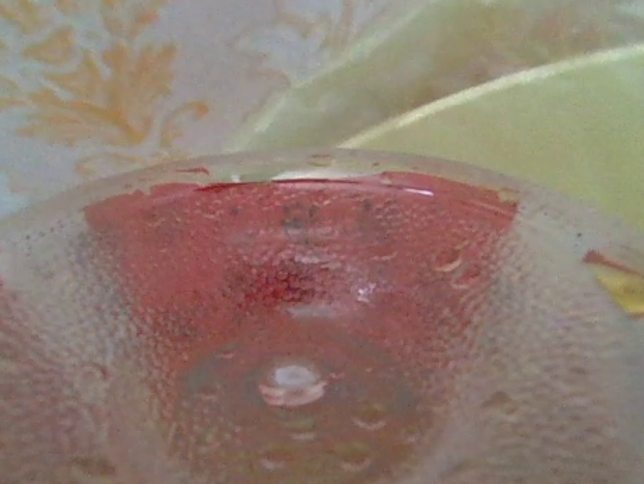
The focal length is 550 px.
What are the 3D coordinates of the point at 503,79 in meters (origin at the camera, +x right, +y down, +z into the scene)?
(0.037, -0.033, 0.117)

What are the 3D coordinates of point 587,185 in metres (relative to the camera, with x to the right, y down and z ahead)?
(0.062, -0.013, 0.132)

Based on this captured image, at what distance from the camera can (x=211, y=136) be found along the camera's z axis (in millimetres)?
121

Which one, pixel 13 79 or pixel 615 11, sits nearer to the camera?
pixel 13 79

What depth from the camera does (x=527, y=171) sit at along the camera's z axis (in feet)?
0.424

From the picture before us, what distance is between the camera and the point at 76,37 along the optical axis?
9.6 centimetres

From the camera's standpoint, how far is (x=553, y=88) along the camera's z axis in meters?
0.115

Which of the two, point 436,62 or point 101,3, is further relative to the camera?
point 436,62

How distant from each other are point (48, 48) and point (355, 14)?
0.057 m

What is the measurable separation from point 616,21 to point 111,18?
106mm

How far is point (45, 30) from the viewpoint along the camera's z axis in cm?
9.3

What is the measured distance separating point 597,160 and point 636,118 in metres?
0.012

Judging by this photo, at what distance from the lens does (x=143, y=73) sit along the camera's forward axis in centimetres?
10.4

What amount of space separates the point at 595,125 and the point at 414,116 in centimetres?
3.8

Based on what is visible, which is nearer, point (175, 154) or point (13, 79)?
point (13, 79)

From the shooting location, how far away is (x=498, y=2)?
0.115 meters

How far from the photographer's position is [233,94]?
114 mm

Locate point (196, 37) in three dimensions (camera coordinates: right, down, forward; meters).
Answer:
(-0.023, -0.038, 0.102)

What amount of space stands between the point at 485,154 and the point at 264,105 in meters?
0.050

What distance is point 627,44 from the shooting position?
0.110 metres

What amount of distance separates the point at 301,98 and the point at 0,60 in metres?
0.057
